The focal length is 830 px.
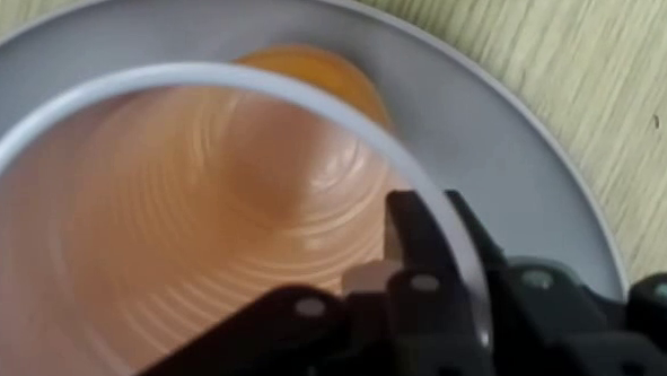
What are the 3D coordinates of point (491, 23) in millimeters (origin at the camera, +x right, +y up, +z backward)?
(47, 50, -253)

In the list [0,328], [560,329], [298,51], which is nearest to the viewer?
[560,329]

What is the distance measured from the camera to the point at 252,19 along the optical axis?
24.6cm

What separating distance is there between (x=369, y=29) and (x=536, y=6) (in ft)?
0.167

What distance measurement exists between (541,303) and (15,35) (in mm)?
185

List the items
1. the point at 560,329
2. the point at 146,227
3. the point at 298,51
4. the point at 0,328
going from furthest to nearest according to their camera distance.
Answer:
the point at 298,51 > the point at 146,227 > the point at 0,328 > the point at 560,329

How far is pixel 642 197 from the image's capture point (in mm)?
269

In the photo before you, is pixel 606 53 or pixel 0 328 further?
pixel 606 53

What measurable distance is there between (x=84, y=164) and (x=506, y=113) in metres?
0.131

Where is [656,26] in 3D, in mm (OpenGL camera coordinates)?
(96, 48, -253)

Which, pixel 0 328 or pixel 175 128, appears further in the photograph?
pixel 175 128

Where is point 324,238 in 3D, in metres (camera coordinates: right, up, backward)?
(-0.003, -0.015, -0.251)

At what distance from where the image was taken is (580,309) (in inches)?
4.84

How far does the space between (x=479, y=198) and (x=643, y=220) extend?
0.054m

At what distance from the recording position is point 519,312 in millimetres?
122

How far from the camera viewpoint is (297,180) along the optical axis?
24.7 cm

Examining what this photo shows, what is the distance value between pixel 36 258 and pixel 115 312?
0.089 ft

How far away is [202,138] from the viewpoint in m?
0.237

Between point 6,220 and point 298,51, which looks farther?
point 298,51

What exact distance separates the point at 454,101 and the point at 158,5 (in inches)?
3.69

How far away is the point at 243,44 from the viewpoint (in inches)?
9.75

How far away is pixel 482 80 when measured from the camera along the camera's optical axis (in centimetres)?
25.1

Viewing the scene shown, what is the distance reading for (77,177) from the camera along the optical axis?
0.184m
